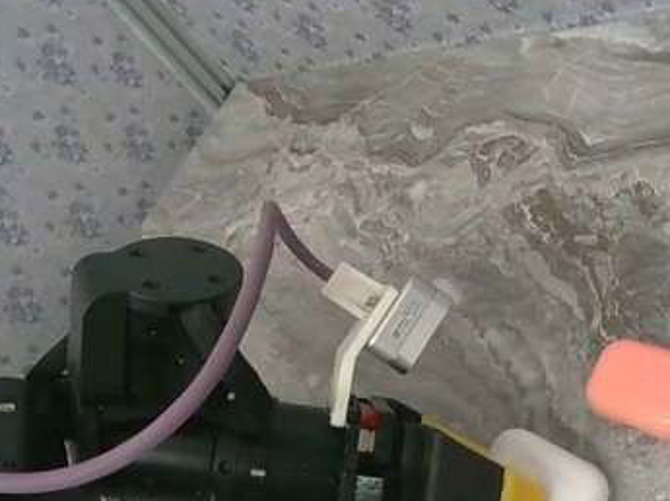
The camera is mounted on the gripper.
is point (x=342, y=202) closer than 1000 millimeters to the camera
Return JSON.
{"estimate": true}
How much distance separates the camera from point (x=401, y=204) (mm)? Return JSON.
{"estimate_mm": 598}
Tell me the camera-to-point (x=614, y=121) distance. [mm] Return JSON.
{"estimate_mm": 519}
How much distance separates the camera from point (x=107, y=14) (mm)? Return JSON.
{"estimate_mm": 869}
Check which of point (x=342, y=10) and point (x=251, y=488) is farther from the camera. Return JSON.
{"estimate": "point (x=342, y=10)"}
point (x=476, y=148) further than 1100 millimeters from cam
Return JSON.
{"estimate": false}
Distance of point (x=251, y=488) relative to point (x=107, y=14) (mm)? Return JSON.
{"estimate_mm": 717}
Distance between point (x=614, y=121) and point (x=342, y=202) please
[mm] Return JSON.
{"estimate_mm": 229}
